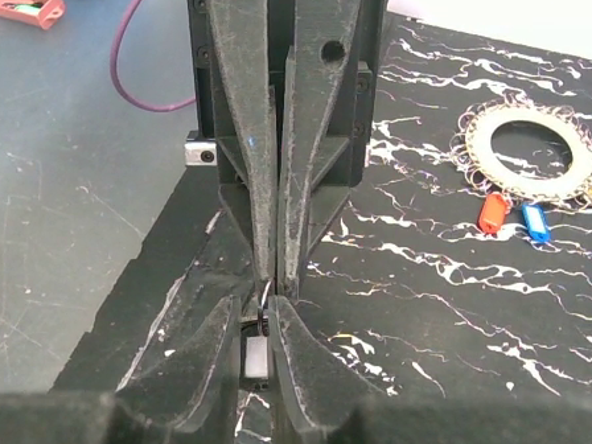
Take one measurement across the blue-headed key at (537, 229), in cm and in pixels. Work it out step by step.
Actual size ≈ 4.2 cm
Edges: (530, 204), (542, 244)
Size in the image = √((542 − 530)² + (244 − 204)²) = 42 px
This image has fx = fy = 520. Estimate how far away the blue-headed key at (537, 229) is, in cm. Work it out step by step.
Distance from the camera = focal length × actual size / size in the image = 520 × 4.2 / 42 = 52.0 cm
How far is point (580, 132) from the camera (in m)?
0.57
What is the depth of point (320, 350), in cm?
10.2
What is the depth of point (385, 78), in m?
0.64
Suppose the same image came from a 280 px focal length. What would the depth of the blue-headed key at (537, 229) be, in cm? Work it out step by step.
Distance from the camera = focal length × actual size / size in the image = 280 × 4.2 / 42 = 28.0 cm
